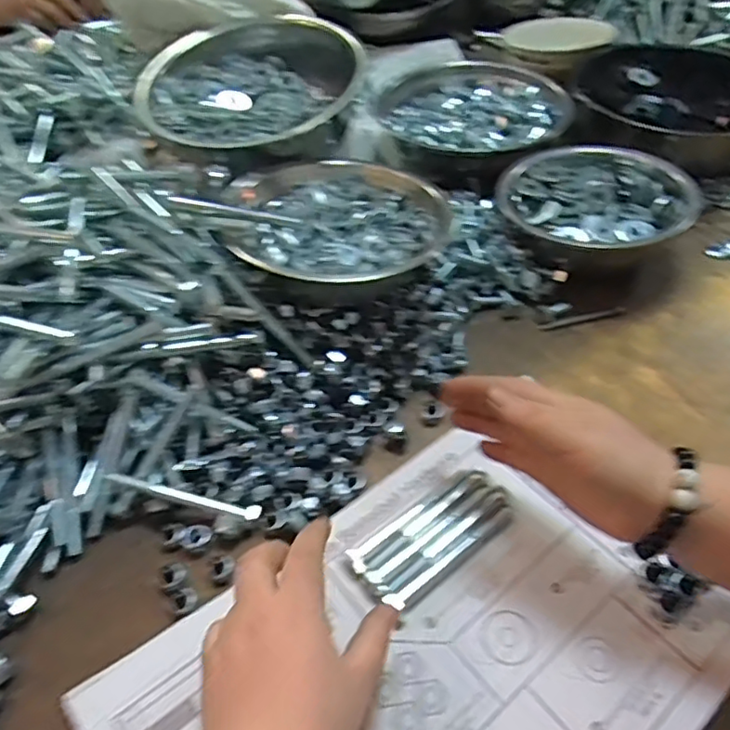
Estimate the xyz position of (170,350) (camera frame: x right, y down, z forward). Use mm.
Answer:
(-144, -11, 450)

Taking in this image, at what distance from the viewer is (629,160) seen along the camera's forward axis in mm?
612

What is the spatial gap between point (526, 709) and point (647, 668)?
0.246 feet

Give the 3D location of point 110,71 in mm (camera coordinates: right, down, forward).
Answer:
(-280, -323, 666)

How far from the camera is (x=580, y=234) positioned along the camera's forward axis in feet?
1.841

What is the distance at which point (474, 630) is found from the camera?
1.190ft

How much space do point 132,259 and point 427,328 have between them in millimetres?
239

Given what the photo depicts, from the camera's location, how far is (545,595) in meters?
0.374

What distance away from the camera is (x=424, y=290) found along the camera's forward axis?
0.521 metres

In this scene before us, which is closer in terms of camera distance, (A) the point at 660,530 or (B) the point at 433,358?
(A) the point at 660,530

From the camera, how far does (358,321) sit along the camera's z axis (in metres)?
0.489

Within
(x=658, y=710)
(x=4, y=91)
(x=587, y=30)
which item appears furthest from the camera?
(x=587, y=30)

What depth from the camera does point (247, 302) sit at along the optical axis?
1.517ft

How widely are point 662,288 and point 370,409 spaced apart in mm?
315

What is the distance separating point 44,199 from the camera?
463 mm

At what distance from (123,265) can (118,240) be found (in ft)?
0.068

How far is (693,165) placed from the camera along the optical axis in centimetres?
68.8

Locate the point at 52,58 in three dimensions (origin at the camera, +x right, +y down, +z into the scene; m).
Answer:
(-0.336, -0.329, 0.653)

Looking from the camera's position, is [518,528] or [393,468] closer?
[518,528]

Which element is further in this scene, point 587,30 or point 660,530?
point 587,30

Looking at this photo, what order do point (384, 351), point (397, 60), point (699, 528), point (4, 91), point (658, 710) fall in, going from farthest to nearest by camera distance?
1. point (397, 60)
2. point (4, 91)
3. point (384, 351)
4. point (658, 710)
5. point (699, 528)

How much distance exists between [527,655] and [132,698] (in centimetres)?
22.6

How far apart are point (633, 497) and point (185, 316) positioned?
1.101 ft
